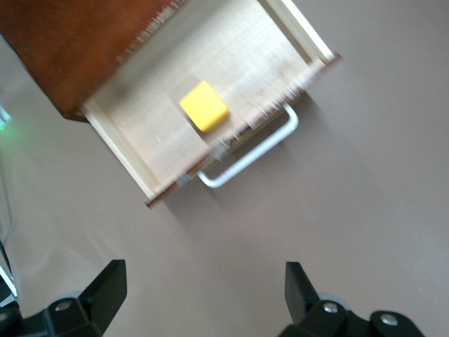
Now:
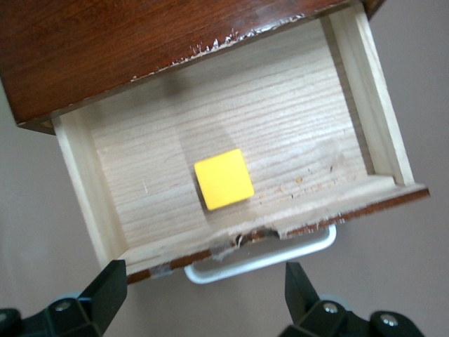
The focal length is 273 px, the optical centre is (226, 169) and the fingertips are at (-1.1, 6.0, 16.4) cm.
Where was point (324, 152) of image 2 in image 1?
[272, 65]
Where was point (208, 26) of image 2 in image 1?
[150, 6]
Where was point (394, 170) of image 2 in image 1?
[318, 53]
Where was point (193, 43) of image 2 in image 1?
[145, 20]
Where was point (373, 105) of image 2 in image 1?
[288, 16]
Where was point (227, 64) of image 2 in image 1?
[180, 30]
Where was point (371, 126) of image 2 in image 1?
[296, 32]
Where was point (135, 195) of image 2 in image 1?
[154, 147]
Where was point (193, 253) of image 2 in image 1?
[199, 159]
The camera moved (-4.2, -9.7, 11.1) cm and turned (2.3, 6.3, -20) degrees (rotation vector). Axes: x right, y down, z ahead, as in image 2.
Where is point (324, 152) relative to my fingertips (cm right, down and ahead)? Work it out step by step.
In image 1: (272, 65)
Lens distortion: small
Corrected for the turn = (272, 65) rotated by (-2.3, -6.3, 20) degrees = (272, 95)
Parallax in y = 95 - 152 = -57 px
Pixels from centre = 95 - 169 = -74 px
Depth = (focal length · move down - pixels from centre · move ahead) / parallax = (273 · (-9.7) - (-74) · 11.1) / (-57) = (-2648.1 - (-821.4)) / (-57) = -1826.7 / (-57) = 32.0 cm
Right of the camera = (x - centre x) · depth / focal length = (324 - 226) · 32.0 / 273 = 11.5 cm
Down from the camera = (y - centre y) · depth / focal length = (152 - 169) · 32.0 / 273 = -2.0 cm
From the fingertips = (right, down, depth) - fingertips = (11.5, -2.0, 32.0) - (-1.1, 6.0, 16.4) = (12.6, -8.0, 15.6) cm
Would the fingertips close on that exact spot? no
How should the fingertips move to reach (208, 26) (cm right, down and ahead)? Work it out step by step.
In image 1: (150, 6)
Lens distortion: small
Corrected for the turn = (150, 6) rotated by (-2.3, -6.3, 20) degrees = (179, -5)
Parallax in y = -5 - 26 = -31 px
Pixels from centre = -5 - 169 = -174 px
Depth = (focal length · move down - pixels from centre · move ahead) / parallax = (273 · (-9.7) - (-174) · 11.1) / (-31) = (-2648.1 - (-1931.4)) / (-31) = -716.7 / (-31) = 23.1 cm
Right of the camera ≈ -1.6 cm
Down from the camera ≈ -12.2 cm
From the fingertips = (right, down, depth) - fingertips = (-1.6, -12.2, 23.1) - (-1.1, 6.0, 16.4) = (-0.5, -18.2, 6.7) cm
Would the fingertips close on that exact spot? no
